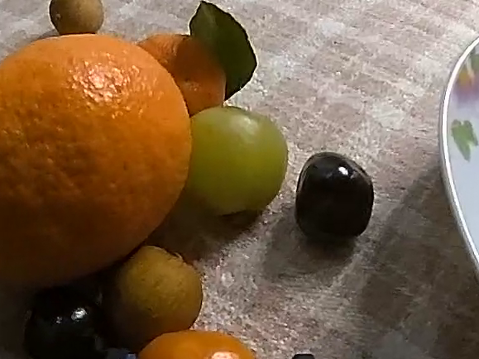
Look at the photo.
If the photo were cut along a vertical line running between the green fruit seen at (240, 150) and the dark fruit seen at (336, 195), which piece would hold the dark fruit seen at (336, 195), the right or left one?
right
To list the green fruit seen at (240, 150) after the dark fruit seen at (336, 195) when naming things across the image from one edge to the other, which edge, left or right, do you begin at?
right
